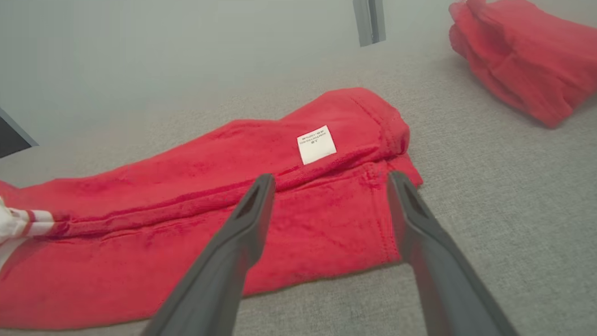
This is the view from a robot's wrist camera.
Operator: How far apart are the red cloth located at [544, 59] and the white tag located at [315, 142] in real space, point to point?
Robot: 17 centimeters
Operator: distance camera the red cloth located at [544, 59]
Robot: 19 centimeters
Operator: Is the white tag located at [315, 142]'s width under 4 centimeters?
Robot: yep
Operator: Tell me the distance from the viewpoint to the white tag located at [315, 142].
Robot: 20 centimeters
